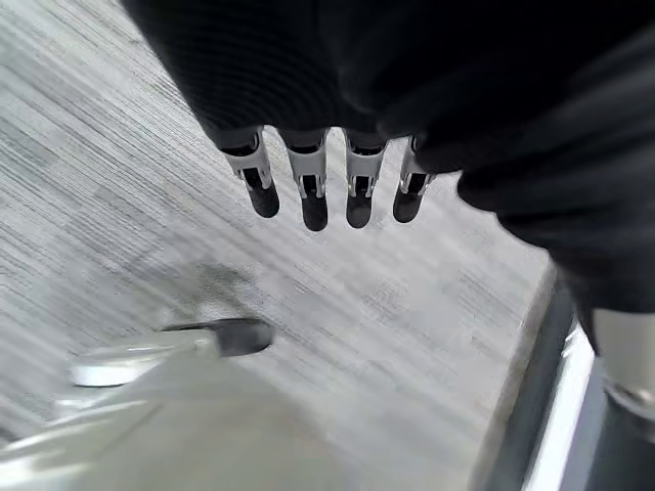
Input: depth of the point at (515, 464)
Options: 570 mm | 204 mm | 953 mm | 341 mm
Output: 570 mm
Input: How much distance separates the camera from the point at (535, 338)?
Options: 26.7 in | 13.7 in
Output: 26.7 in
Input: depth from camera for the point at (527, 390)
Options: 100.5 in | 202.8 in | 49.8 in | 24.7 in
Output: 24.7 in
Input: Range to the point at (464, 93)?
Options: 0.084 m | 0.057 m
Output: 0.057 m
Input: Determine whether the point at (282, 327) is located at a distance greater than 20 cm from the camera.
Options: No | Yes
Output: Yes
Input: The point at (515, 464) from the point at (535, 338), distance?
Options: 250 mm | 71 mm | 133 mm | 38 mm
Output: 250 mm
